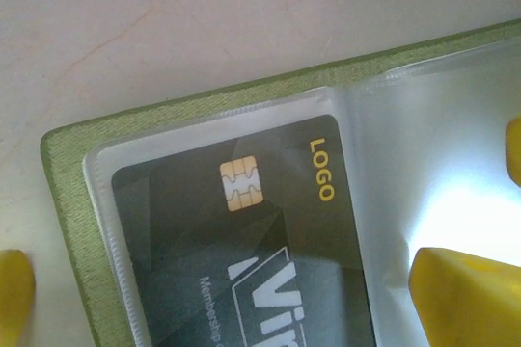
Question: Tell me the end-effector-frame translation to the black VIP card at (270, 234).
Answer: right: 12 mm, up: 12 mm, back: 1 mm

